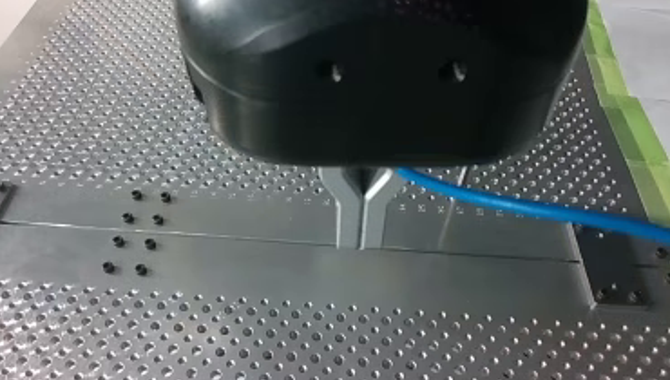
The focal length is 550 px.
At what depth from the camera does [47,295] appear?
1.595 feet

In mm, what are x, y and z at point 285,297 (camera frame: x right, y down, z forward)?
(-45, 98, 496)

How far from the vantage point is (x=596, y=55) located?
775 mm

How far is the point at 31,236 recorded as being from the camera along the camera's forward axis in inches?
20.82

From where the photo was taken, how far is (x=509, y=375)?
1.511ft

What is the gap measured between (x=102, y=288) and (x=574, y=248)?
0.451 meters

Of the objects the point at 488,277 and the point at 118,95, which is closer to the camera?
the point at 488,277

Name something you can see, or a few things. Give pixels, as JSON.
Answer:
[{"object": "blue cable", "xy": [547, 210]}]

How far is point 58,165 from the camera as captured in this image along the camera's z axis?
593mm

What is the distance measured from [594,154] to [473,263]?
22.5cm

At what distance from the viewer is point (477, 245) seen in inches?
21.52

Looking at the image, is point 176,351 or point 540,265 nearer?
point 176,351

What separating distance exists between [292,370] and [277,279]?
0.292 feet

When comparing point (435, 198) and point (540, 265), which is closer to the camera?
point (540, 265)

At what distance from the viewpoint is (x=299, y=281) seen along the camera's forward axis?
20.02 inches

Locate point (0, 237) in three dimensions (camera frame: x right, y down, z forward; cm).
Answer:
(-32.3, 4.6, 52.6)

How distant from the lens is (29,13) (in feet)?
2.597

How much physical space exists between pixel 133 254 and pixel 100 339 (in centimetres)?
8.8
